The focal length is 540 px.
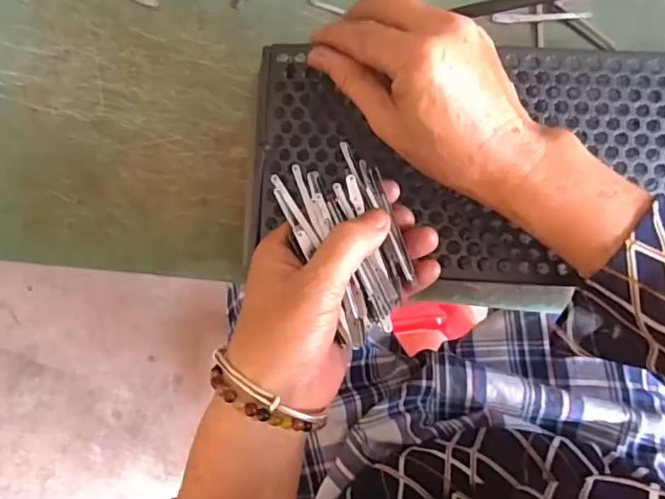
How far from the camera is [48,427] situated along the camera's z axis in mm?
995

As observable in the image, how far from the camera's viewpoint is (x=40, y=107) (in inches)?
15.49

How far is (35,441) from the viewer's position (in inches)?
38.89

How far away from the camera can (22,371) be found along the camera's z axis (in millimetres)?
992

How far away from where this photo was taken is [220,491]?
25.9cm

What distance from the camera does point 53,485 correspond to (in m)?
0.986

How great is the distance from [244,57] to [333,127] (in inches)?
4.52

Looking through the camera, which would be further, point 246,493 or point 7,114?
point 7,114

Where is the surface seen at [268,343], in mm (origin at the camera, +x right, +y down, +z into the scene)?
(-30, 43, 246)

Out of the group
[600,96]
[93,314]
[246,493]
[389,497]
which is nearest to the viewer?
[246,493]

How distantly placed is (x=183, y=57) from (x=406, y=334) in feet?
1.973

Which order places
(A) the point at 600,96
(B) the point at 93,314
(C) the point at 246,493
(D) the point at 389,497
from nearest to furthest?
(C) the point at 246,493 < (A) the point at 600,96 < (D) the point at 389,497 < (B) the point at 93,314

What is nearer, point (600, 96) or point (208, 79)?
point (600, 96)

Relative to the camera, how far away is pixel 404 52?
25.3 centimetres

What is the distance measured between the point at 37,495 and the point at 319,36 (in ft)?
3.453

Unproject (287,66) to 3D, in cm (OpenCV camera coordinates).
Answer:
(-3.0, -11.6, 33.7)

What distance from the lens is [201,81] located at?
1.304 feet

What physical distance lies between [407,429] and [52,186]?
332mm

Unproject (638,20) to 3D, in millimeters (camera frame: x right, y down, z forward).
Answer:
(230, -174, 428)

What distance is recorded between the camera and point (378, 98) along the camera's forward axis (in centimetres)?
28.3

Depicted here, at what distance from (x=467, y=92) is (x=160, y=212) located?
0.244m

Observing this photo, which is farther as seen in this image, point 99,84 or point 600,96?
point 99,84

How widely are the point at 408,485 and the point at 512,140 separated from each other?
0.793 ft
